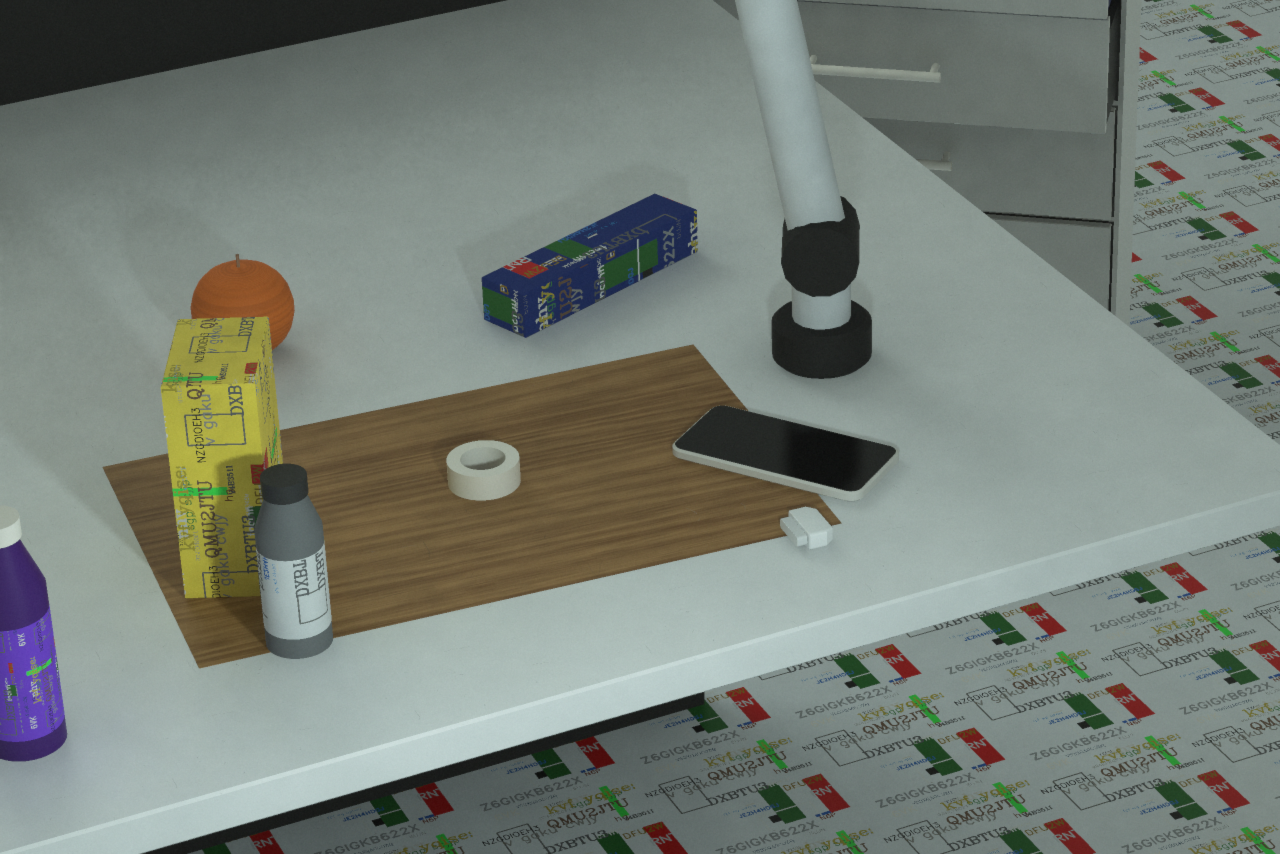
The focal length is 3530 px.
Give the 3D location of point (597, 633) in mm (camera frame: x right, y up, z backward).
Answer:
(-28, -135, -2303)

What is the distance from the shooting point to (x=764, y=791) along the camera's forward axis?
357.0 cm

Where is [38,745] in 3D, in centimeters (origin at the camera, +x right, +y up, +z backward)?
(-37.5, -19.8, -219.6)

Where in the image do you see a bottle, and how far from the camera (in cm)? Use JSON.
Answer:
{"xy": [292, 566], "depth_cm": 225.4}

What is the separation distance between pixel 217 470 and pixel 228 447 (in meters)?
0.019

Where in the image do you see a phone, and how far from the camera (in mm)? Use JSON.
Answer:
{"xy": [786, 453], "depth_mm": 2481}

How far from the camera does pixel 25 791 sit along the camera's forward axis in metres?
2.171

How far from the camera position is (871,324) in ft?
8.532

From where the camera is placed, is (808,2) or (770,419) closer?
(770,419)

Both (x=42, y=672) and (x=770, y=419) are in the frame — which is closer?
(x=42, y=672)

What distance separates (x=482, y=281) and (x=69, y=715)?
0.576 metres

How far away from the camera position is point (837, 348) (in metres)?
2.576

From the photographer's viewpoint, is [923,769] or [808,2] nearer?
[923,769]

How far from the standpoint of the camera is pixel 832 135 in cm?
295.8

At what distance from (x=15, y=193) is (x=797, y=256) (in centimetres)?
73.4

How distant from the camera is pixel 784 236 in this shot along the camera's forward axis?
2564 mm

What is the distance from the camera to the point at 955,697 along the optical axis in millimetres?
3705

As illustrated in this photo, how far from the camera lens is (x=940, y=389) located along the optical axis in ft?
8.436

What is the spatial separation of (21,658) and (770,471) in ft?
1.862
